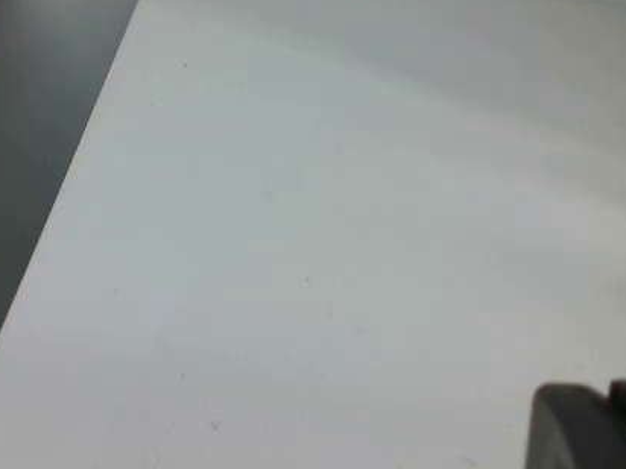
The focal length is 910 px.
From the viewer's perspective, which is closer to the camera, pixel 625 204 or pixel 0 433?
pixel 0 433

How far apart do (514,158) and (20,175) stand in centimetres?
40.6

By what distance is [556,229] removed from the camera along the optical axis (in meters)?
0.406

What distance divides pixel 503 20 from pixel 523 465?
32.4 cm

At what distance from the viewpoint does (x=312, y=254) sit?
0.366m

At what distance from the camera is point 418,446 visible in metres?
0.303

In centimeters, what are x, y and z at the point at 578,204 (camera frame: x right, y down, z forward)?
(11.8, -1.4, 42.4)

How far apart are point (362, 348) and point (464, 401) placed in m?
0.039

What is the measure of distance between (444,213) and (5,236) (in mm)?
455

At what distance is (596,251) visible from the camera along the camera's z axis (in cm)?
39.9

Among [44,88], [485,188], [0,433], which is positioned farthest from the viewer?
[44,88]

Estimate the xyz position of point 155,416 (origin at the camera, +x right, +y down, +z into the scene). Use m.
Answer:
(-0.050, 0.058, 0.292)

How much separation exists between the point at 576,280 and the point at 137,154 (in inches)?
7.51

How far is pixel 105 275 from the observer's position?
1.101 ft

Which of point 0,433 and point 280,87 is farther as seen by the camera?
point 280,87

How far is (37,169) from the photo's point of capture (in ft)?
2.263

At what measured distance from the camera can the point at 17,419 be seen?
11.07 inches

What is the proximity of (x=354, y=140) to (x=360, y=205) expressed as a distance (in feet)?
0.164

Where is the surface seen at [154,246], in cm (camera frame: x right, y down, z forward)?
(-6.2, 0.5, 35.2)

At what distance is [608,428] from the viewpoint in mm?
99

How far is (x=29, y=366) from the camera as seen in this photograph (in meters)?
0.298

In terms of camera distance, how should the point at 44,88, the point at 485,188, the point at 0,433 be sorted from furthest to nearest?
the point at 44,88 → the point at 485,188 → the point at 0,433

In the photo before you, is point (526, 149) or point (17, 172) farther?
point (17, 172)
